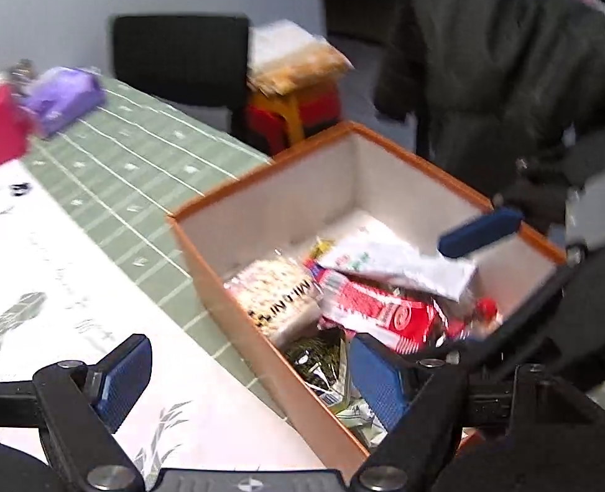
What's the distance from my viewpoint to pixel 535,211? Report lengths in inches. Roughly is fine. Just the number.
8
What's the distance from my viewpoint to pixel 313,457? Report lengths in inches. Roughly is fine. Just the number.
13
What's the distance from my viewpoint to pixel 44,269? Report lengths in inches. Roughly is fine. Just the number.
20
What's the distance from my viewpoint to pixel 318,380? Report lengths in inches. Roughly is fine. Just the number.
14
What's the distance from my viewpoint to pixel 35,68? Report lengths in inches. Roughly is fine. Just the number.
37
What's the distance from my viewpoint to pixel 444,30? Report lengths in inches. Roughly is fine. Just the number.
28
